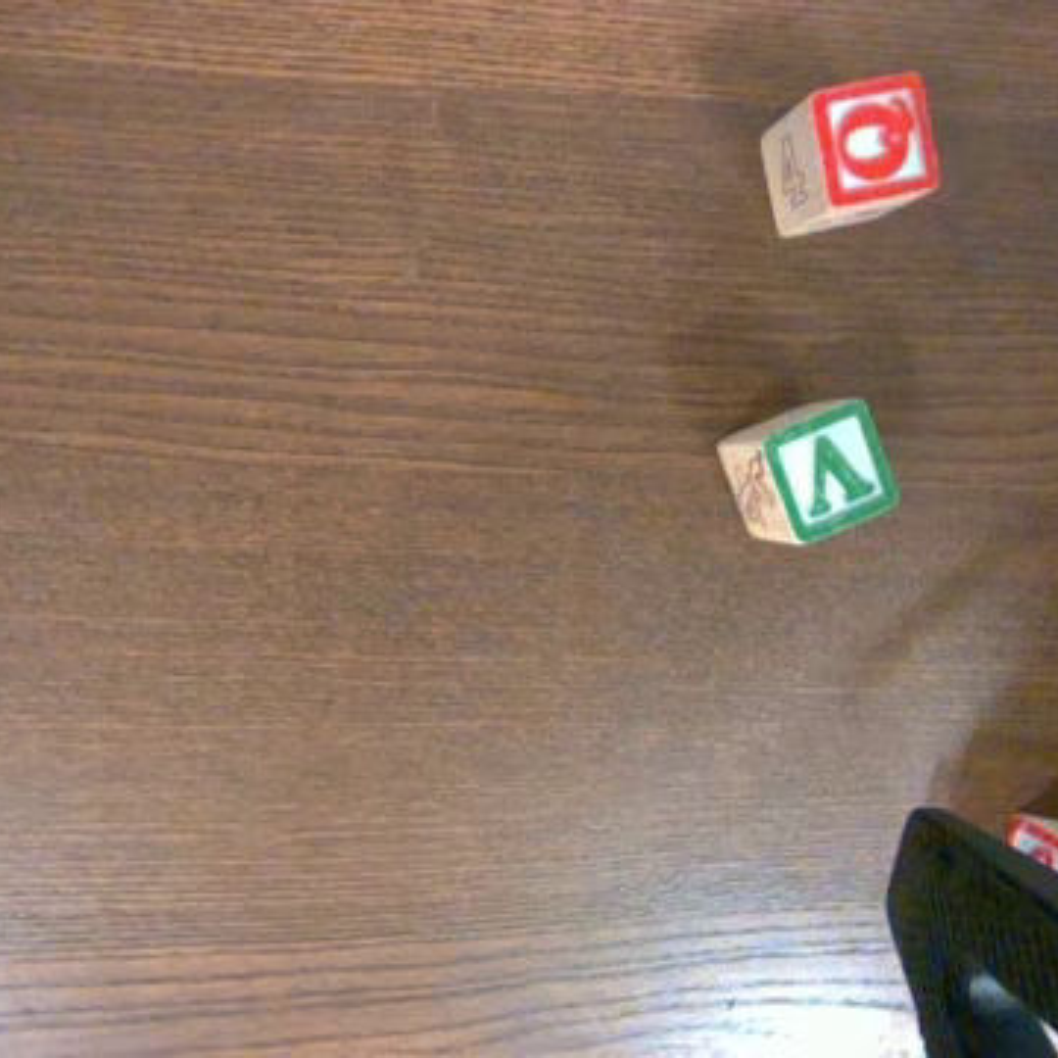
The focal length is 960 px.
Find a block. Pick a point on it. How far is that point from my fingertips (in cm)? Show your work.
Where the fingertips would meet: at (425, 869), depth: about 9.5 cm
Block: at (853, 166), depth: about 23.9 cm
Forward = object depth - fingertip depth = 23.9 - 9.5 = 14.4 cm
Right of the fingertips: about 10.6 cm
Down from the fingertips: about -12.6 cm
Distance = sqrt(forward^2 + right^2 + down^2) = sqrt(14.4^2 + 10.6^2 + (-12.6)^2) = 21.9 cm
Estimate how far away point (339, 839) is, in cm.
27.0
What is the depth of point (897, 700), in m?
0.280
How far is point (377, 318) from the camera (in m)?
0.264
